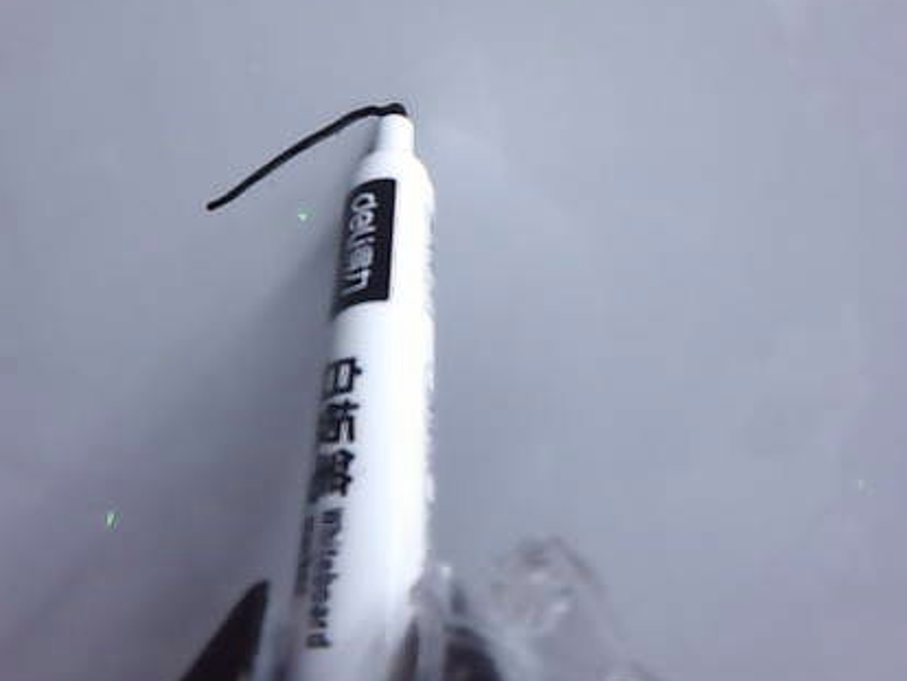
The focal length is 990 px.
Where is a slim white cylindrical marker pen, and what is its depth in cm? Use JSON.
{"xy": [362, 555], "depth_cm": 10.5}
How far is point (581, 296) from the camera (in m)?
0.19
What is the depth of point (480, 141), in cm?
18.9
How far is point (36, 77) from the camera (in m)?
0.20
